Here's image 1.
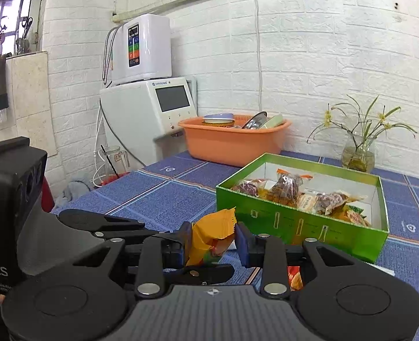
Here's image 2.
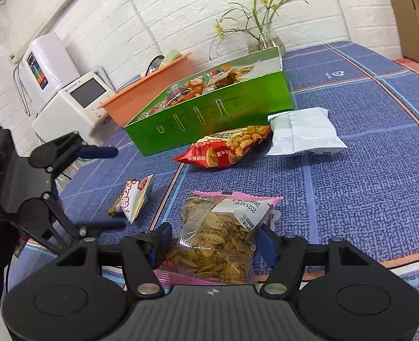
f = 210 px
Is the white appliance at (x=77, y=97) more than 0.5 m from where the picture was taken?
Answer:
yep
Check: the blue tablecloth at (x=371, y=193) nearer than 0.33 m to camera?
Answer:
yep
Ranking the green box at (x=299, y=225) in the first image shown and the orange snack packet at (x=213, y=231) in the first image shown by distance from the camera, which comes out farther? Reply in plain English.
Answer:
It would be the green box.
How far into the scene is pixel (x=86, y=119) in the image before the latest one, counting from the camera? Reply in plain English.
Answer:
Maybe 0.957 m.
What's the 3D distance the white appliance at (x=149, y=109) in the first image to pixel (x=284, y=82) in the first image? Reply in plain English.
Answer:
Approximately 0.489 m.
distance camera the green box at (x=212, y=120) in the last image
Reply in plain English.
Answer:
0.300 m or so.
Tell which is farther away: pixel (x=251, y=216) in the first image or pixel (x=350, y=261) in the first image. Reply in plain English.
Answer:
That's pixel (x=251, y=216) in the first image.
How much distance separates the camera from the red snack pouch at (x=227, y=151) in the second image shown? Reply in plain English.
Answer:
Somewhere near 0.226 m.
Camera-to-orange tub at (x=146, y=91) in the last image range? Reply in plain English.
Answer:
Its depth is about 0.546 m.
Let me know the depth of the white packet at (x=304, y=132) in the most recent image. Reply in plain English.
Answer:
Around 0.184 m.
